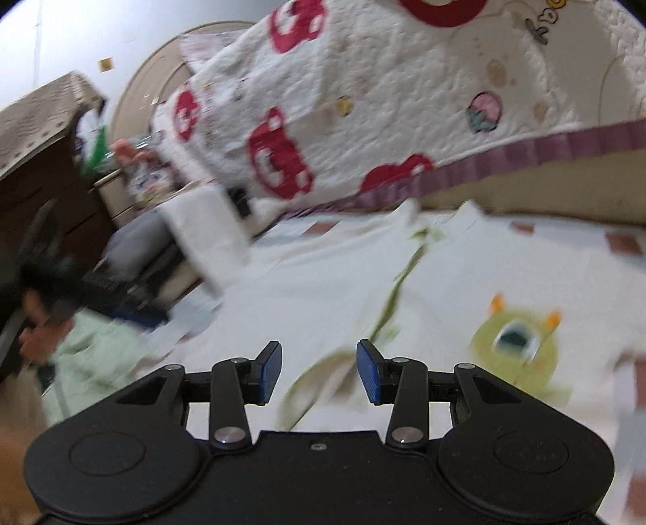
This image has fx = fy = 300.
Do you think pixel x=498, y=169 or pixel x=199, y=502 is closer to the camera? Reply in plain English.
Pixel x=199, y=502 is the nearer one.
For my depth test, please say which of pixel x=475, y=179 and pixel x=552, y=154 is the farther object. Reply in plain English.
I'd go with pixel x=475, y=179.
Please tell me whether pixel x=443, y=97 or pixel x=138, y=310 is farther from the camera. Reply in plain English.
I think pixel x=443, y=97.
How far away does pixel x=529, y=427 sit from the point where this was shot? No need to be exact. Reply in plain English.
Close to 5 centimeters.
